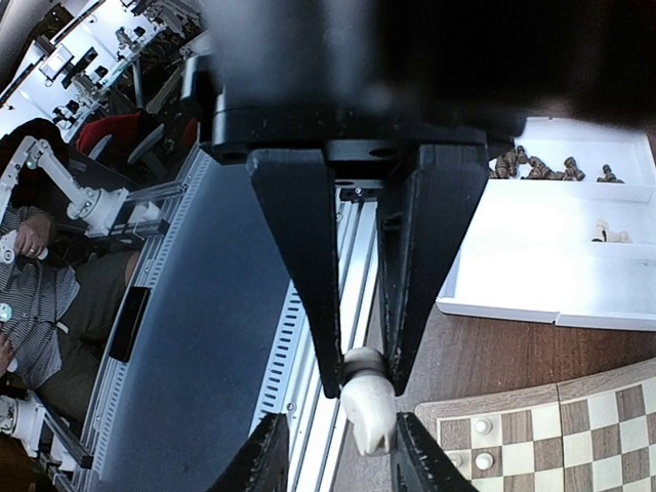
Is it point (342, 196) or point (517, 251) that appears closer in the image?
point (517, 251)

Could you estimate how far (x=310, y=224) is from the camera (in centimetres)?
8.4

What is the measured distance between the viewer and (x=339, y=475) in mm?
329

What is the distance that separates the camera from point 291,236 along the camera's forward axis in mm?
85

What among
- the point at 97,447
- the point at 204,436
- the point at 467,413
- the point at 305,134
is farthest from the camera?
the point at 97,447

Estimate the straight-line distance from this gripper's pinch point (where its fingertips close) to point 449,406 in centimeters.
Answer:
25.8

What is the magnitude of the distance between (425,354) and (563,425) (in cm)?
16.9

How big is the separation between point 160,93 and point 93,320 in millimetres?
2942

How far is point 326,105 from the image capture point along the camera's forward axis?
3.05 inches

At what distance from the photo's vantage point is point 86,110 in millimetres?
2546

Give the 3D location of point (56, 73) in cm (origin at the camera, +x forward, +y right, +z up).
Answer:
(233.1, -266.0, 163.7)

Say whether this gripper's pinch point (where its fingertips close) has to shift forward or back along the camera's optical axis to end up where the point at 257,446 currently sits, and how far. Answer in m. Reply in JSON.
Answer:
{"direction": "back", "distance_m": 0.021}

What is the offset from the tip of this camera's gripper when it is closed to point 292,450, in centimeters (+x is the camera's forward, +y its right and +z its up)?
(27.2, -5.0, -19.3)

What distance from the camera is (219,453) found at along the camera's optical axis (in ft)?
1.308

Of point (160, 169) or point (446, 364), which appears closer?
point (446, 364)

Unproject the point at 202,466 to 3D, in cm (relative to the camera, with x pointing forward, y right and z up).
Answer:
(39.6, -18.4, -31.4)

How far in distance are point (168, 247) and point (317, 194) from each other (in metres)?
0.691

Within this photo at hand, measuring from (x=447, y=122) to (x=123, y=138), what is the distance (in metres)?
2.850

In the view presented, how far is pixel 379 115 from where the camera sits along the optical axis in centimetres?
7.8

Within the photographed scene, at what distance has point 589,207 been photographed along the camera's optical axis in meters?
0.342

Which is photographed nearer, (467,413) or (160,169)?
(467,413)

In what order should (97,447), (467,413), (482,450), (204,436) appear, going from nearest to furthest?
1. (482,450)
2. (467,413)
3. (204,436)
4. (97,447)

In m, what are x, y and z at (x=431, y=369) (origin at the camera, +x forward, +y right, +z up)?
(0.351, 0.106, -0.136)

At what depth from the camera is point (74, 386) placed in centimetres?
64.4

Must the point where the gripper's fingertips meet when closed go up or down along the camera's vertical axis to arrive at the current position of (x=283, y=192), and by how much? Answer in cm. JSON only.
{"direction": "up", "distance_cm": 6.7}

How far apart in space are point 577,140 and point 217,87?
49.0 cm

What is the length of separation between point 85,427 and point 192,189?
23.48 inches
